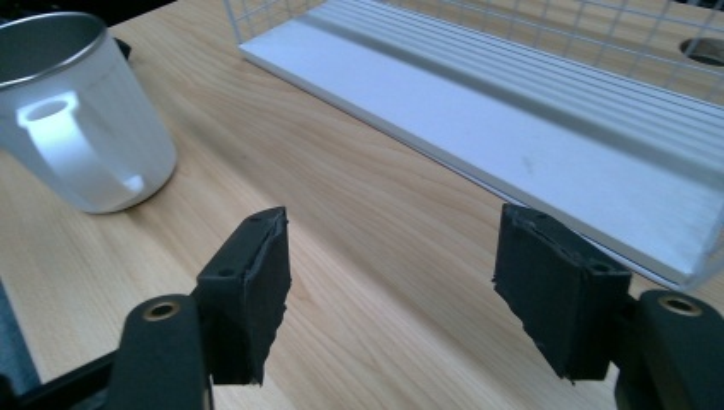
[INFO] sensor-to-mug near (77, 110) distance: 7in
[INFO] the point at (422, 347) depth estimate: 7in
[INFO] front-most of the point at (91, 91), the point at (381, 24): the point at (91, 91)
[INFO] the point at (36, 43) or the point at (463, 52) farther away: the point at (463, 52)
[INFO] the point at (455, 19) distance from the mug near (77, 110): 14in
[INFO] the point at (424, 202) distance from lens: 9in
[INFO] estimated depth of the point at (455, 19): 15in
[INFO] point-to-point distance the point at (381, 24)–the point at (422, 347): 12in
